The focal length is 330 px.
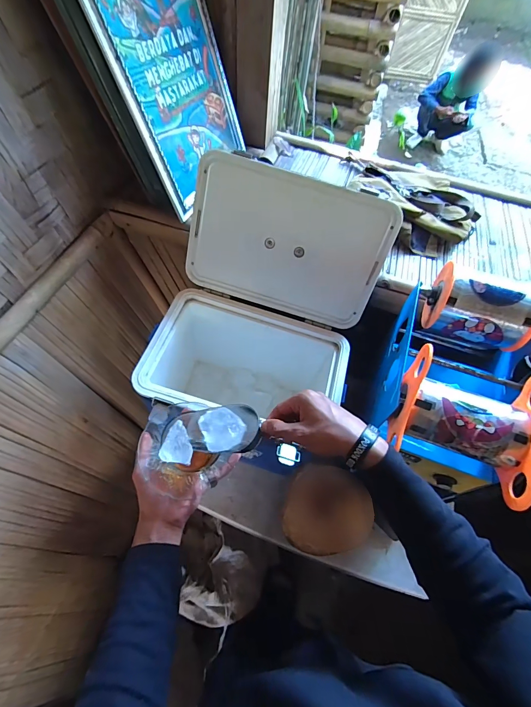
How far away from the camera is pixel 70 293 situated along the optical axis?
2.265 feet

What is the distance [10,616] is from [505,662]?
0.914 meters

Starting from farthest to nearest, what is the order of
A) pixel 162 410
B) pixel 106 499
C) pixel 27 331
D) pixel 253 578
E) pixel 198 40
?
pixel 253 578
pixel 106 499
pixel 198 40
pixel 27 331
pixel 162 410

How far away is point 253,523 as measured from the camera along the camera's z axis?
0.766 meters

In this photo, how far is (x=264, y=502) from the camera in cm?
79.7

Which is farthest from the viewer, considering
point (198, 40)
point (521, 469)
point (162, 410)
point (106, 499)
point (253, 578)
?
point (253, 578)

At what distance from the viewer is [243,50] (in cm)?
75.5

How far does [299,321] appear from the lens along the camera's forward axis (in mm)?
686

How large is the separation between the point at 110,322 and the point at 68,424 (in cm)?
25.0

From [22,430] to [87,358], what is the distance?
0.625ft

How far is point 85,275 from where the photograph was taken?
0.716 m

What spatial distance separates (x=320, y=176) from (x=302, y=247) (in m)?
0.382

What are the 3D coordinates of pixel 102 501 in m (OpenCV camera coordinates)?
(-0.425, 0.386, 0.860)

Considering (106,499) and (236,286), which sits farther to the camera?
(106,499)

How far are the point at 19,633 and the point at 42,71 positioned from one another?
1129 millimetres

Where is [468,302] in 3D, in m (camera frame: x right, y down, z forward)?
(0.318, -0.080, 0.516)

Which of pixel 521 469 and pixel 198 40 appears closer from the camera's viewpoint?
pixel 521 469

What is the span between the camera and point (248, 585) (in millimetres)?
1050

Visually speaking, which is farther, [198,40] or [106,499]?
[106,499]

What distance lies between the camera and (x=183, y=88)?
2.153ft

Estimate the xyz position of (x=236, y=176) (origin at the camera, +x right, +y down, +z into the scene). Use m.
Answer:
(-0.050, -0.311, 0.579)

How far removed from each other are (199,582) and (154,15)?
4.343 ft

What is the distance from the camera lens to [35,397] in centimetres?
66.6
